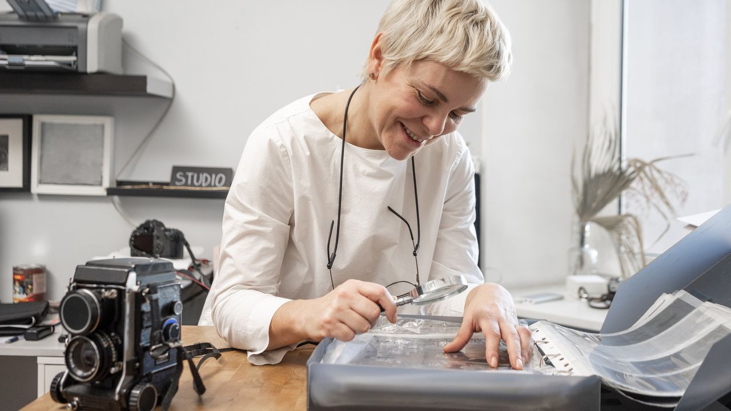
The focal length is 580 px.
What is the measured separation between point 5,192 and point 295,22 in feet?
4.69

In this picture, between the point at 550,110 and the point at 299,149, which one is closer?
the point at 299,149

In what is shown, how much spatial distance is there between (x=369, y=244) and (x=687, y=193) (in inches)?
61.1

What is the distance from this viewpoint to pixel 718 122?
2053mm

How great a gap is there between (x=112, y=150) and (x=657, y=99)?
2227 millimetres

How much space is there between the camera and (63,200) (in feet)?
8.05

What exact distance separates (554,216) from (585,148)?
314mm

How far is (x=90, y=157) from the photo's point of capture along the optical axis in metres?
2.42

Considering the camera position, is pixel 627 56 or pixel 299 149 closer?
pixel 299 149

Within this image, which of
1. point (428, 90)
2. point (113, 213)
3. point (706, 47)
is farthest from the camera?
point (113, 213)

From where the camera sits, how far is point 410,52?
0.93 m

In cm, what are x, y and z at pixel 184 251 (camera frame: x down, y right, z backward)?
(18, -71, -226)

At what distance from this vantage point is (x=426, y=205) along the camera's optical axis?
1251 millimetres

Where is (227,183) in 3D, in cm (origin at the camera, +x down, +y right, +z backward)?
(-9, -58, -242)

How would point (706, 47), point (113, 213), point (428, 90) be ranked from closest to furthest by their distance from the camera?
point (428, 90)
point (706, 47)
point (113, 213)

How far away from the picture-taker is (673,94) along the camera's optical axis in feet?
7.21

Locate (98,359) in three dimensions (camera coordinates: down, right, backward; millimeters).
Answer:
(170, -293, -633)

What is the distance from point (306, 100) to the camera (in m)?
1.17

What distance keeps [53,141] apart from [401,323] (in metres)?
2.14

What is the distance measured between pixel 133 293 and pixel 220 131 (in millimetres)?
1889

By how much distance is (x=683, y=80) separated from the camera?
7.09 feet

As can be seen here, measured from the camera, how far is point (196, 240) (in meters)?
2.45

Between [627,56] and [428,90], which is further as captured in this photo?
[627,56]
